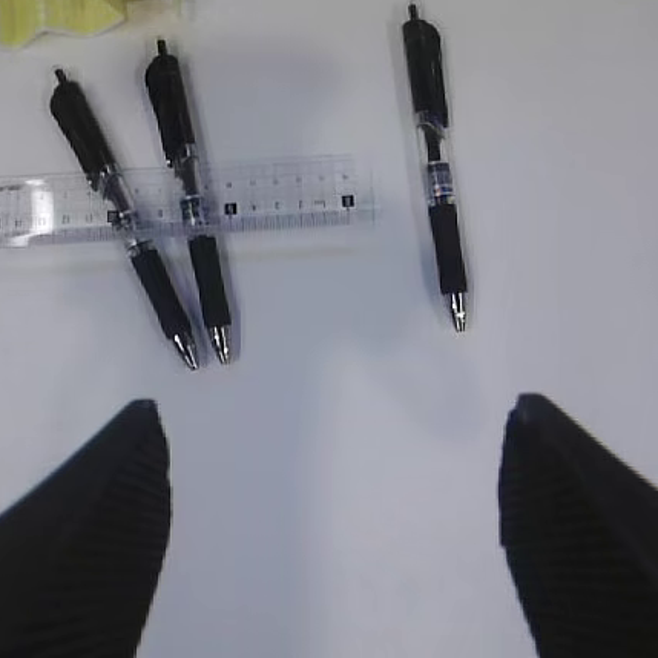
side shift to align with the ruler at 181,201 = 5.9 cm left
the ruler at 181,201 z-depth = 32.3 cm
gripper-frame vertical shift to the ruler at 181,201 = 3.7 cm down
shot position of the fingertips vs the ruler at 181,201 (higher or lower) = lower
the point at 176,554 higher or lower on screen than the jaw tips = lower
